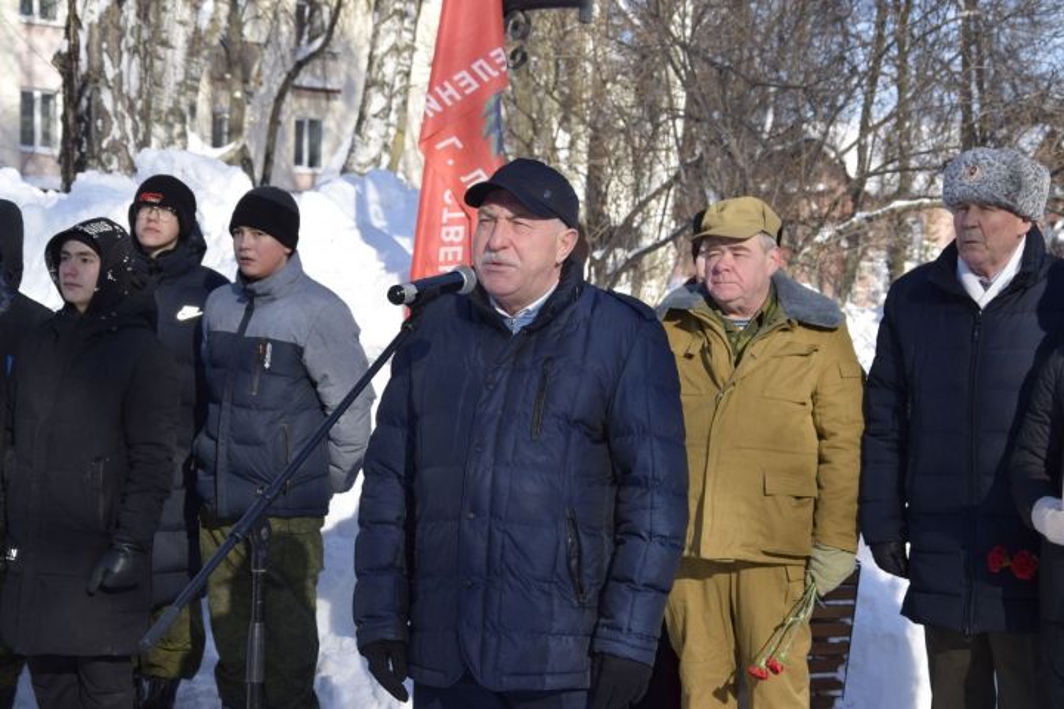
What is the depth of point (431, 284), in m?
3.717
